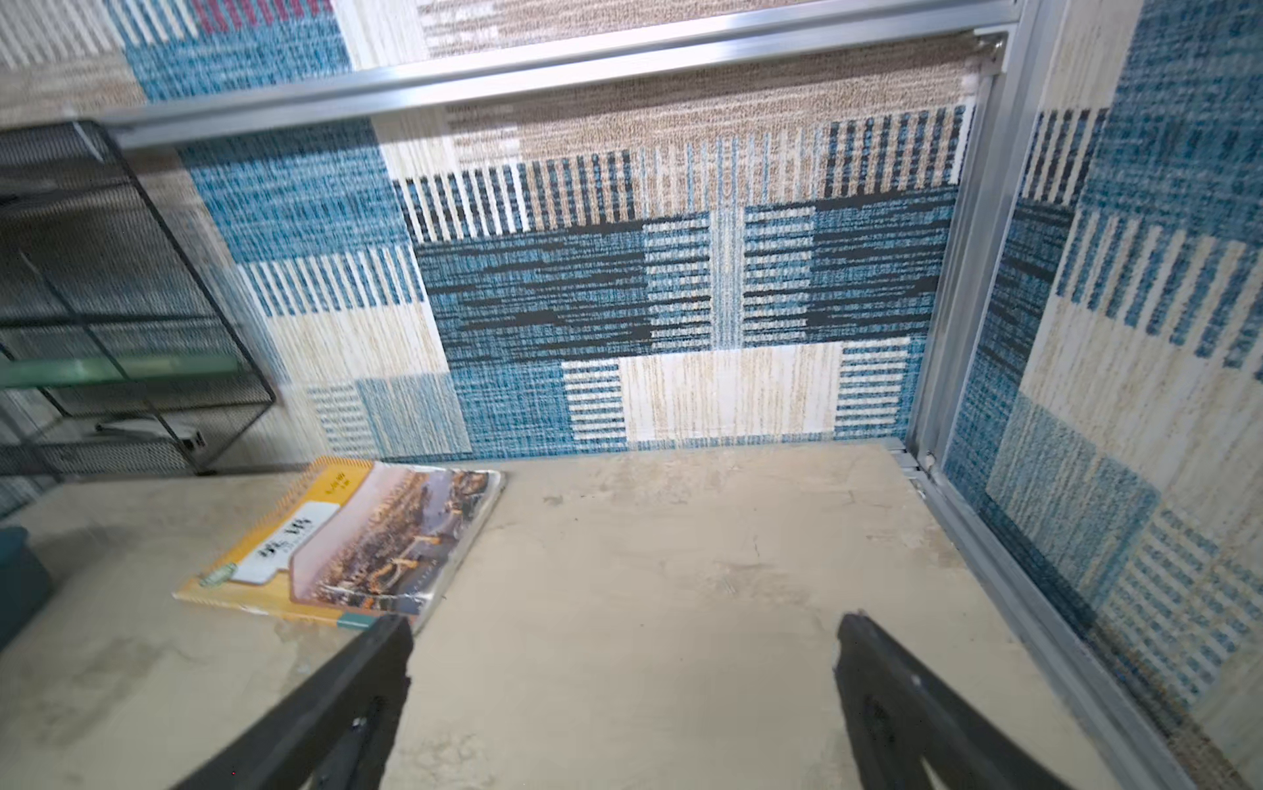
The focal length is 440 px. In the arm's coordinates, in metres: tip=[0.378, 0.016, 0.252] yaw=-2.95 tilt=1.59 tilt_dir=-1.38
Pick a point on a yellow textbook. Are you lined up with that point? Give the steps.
Yellow textbook: at (357, 550)
Where the gripper would land, going straight down: below the picture
Gap right in the picture: about -0.294 m
Gap up in the picture: about 0.269 m
Picture right, in the arm's axes = (cos(yaw), sin(yaw)) = (cos(-2.95), sin(-2.95)) = (-0.982, -0.190)
Picture up, in the arm's axes = (-sin(yaw), cos(yaw)) = (0.190, -0.982)
Move = gap right * picture right + gap up * picture up = -0.294 * (-0.982, -0.190) + 0.269 * (0.190, -0.982) = (0.340, -0.208) m
Goal = tip + move = (0.378, 0.016) + (0.340, -0.208) = (0.718, -0.192) m
Distance to move = sqrt(0.340^2 + (-0.208)^2) = 0.399 m
Lined up (within 0.02 m)? 0.399 >= 0.02, so no
